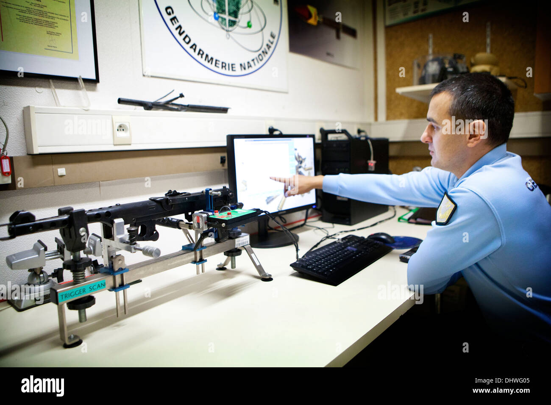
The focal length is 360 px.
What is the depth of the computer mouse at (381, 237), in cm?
145.5
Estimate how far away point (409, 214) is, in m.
1.938
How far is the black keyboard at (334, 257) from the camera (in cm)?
120.6
